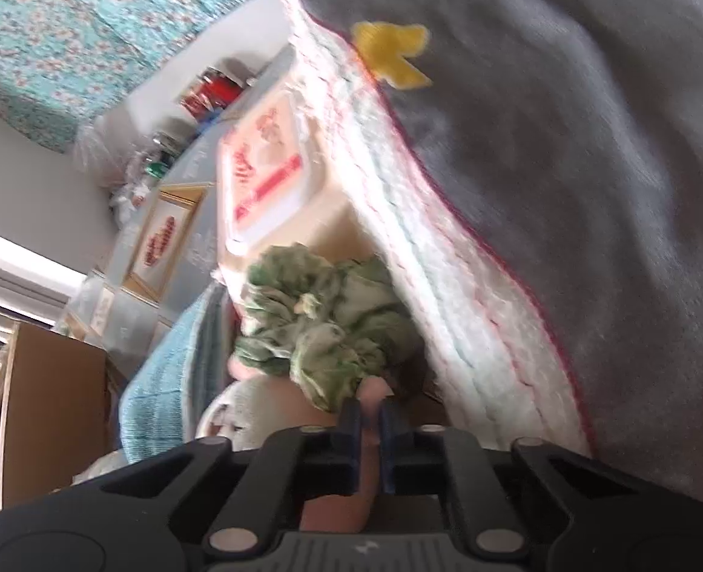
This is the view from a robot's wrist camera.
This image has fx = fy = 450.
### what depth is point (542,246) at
Roughly 14.5cm

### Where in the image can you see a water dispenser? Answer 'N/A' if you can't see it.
N/A

